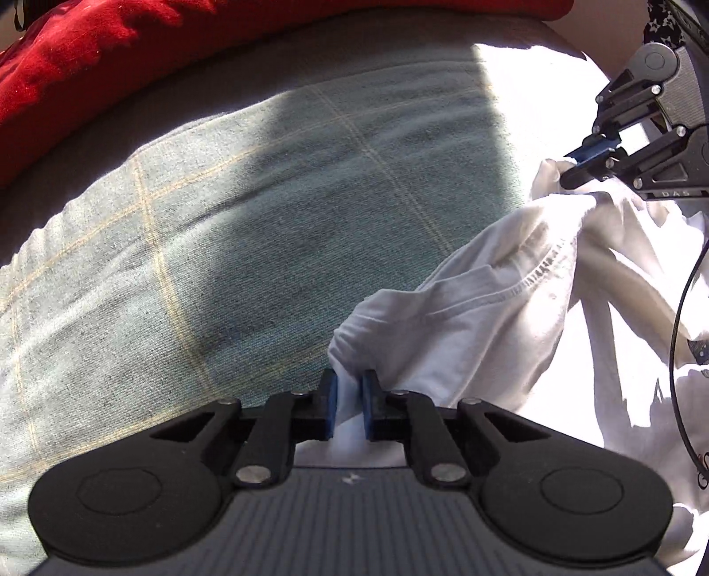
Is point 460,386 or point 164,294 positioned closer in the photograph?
point 460,386

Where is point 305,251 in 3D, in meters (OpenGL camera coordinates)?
(-0.026, 0.027, -0.185)

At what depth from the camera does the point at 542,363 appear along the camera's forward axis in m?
0.158

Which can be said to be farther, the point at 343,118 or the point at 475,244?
the point at 343,118

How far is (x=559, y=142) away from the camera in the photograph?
240 millimetres

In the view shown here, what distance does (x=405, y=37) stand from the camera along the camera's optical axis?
0.908ft

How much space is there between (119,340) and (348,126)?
21.2 cm

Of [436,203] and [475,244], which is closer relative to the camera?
[475,244]

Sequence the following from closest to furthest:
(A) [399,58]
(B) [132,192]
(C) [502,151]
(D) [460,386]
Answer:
(D) [460,386] < (B) [132,192] < (C) [502,151] < (A) [399,58]

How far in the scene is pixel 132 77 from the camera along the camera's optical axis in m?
0.202

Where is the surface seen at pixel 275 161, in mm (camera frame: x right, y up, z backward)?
(-51, 93, -206)

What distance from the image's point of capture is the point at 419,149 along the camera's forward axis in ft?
0.705

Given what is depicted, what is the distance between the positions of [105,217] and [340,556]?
0.253 meters

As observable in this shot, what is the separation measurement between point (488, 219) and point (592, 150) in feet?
0.326

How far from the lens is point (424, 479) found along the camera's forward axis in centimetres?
5.8

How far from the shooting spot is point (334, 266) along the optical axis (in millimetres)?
183

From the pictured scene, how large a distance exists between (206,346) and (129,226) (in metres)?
0.109

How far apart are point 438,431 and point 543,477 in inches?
1.15

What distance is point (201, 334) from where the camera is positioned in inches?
6.55

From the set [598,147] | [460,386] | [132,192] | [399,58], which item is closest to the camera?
[460,386]

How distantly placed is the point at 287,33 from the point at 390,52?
11.3cm

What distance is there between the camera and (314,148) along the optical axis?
21.0 centimetres

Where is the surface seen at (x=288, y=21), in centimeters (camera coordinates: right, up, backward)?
(-6.4, 28.6, -24.6)
